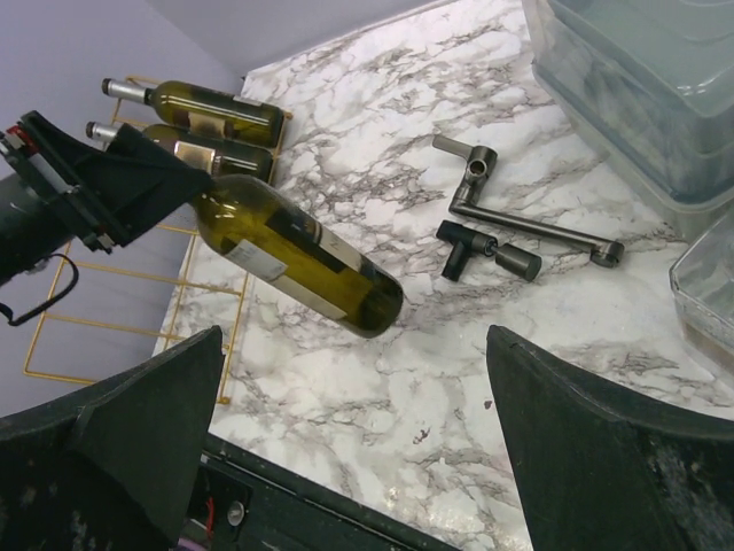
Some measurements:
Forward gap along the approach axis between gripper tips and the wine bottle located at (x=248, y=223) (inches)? About 7 inches along the axis.
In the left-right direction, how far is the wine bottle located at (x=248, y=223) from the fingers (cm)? Best guess: 9 centimetres to the left.
